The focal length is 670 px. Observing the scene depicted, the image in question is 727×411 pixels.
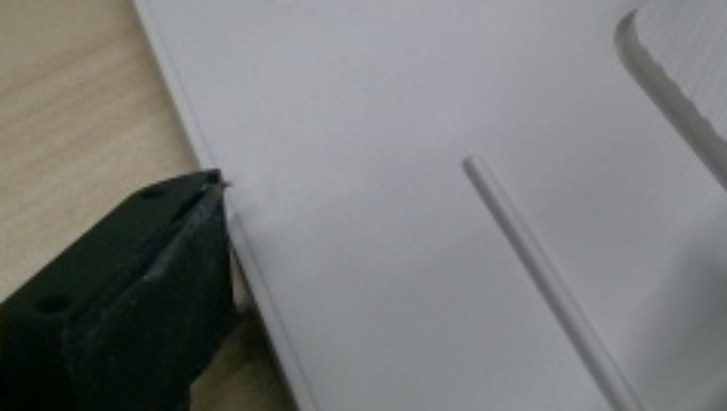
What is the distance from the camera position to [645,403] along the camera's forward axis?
83 mm

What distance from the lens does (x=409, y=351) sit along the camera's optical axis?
8.5 centimetres

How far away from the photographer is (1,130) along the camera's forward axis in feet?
0.400

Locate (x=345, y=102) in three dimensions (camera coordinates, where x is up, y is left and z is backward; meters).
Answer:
(0.016, 0.003, -0.103)

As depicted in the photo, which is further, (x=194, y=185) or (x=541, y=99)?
(x=541, y=99)

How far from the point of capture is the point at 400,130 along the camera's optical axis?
101 mm

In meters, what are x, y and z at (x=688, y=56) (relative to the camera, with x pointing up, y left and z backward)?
(0.026, -0.057, -0.109)

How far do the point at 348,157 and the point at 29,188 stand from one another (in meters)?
0.056

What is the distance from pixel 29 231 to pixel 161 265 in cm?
5.1

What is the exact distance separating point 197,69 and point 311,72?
17mm

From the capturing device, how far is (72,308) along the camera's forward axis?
0.201 feet

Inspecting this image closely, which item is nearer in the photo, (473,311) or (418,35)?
(473,311)

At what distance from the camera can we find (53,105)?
0.410ft

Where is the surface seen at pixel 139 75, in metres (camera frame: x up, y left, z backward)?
(0.025, 0.041, -0.129)

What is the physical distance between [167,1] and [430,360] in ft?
0.234

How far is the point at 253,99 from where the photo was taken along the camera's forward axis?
0.335 feet

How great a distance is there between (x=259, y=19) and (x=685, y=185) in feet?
0.240

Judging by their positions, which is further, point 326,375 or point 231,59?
point 231,59

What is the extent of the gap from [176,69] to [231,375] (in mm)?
47

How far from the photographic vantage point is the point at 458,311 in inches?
3.46

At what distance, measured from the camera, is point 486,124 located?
0.102 metres
